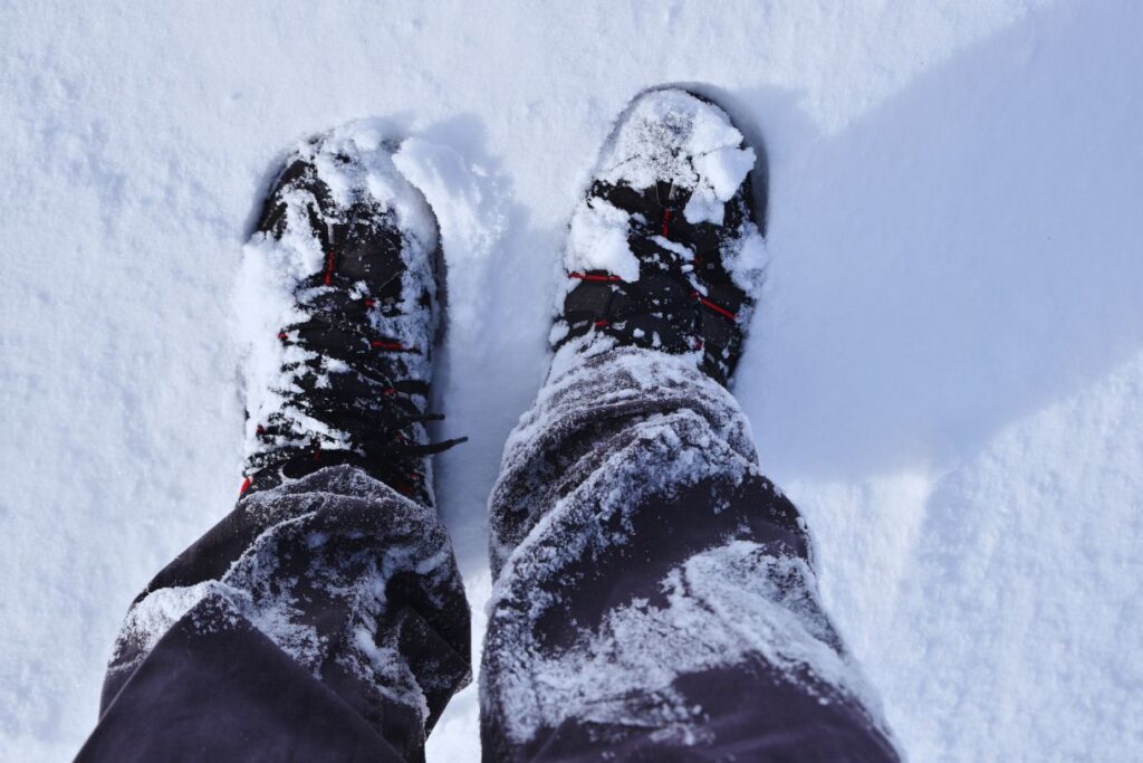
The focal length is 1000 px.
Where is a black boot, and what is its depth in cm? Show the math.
Position in the image: (342, 317)
Opposite edges: (338, 461), (342, 129)
Size in the image = sqrt((342 - 338)**2 + (461 - 129)**2) = 332 px
Real size ~ 19.0 cm
Depth = focal length * real size / size in the image = 1000 * 19.0 / 332 = 57.2 cm
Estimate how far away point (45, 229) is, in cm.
56.9
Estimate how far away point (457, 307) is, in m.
0.576
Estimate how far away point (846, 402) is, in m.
0.576
